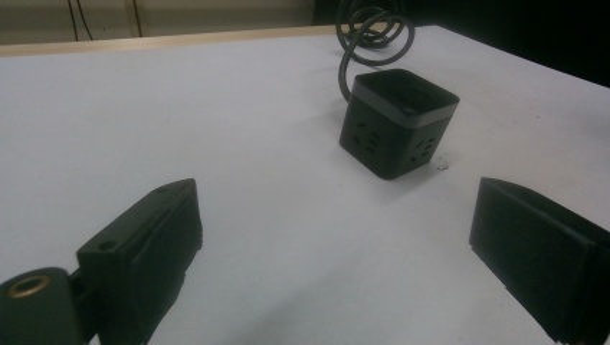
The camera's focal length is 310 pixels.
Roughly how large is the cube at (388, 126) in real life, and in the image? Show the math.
True size ≈ 8.0 cm
Endpoints: (368, 168), (415, 74)
Size in pixels = sqrt((415 - 368)^2 + (168 - 74)^2) = 105 px
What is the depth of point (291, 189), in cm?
20.8
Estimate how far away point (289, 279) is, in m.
0.157
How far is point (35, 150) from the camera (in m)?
0.200
